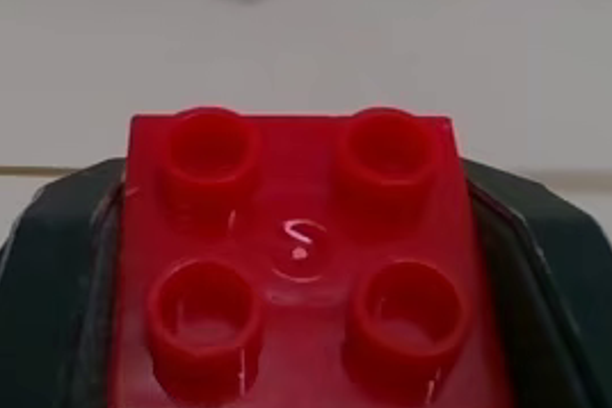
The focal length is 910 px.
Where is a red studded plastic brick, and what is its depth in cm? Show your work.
Position in the image: (300, 331)
Edge pixels: (113, 338), (496, 338)
Size in pixels = 496 − 113 = 383 px
Real size ≈ 3.1 cm
Depth = focal length × real size / size in pixels = 910 × 3.1 / 383 = 7.4 cm
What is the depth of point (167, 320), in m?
0.070
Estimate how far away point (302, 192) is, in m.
0.080
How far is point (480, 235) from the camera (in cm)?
7.8
